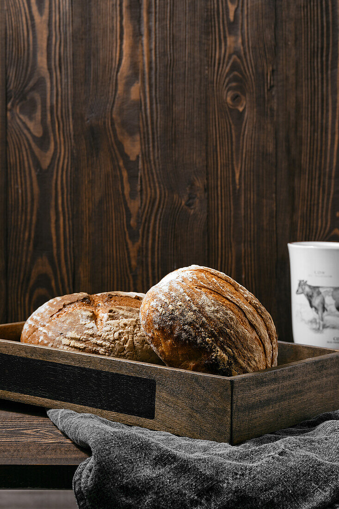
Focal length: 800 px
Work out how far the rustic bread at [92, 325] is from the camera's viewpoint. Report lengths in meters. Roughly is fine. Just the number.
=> 1.09
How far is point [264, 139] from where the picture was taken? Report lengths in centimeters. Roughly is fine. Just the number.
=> 145
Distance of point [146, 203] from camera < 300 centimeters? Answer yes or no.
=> Yes.
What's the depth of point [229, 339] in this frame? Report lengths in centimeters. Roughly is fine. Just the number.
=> 99
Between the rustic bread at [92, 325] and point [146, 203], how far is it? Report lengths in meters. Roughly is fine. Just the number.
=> 0.43
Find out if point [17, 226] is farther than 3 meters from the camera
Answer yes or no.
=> No.
